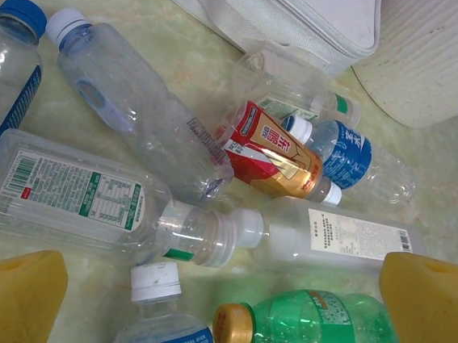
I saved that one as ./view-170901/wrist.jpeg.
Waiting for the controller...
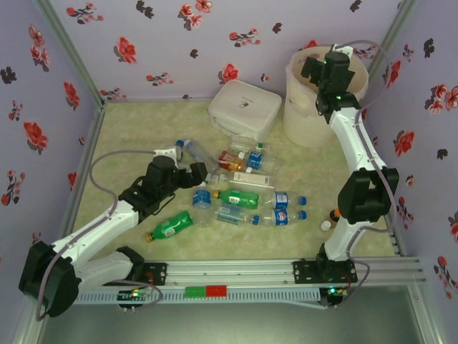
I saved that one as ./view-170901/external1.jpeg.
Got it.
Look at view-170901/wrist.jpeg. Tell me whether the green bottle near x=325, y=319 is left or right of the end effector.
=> right
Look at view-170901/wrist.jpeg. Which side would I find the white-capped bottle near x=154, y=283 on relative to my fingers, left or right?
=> left
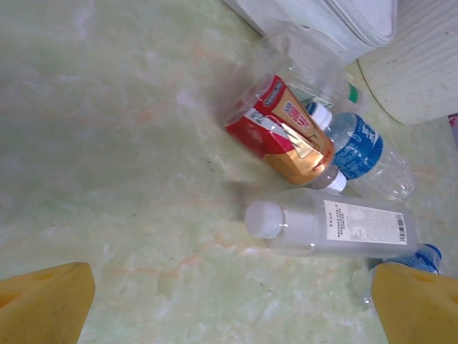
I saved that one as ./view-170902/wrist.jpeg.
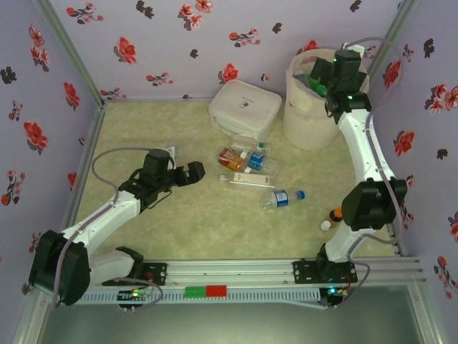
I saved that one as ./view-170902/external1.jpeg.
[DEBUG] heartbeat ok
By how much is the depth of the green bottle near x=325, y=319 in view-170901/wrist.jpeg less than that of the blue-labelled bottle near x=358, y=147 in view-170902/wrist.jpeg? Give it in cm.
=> 6.2 centimetres
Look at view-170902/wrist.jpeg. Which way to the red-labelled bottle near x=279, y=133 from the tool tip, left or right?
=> right
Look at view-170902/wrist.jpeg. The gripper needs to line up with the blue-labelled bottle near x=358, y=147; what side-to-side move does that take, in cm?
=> right 12.6 centimetres
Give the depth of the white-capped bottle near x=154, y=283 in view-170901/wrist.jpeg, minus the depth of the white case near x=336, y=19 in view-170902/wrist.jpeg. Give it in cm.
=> -8.9 centimetres
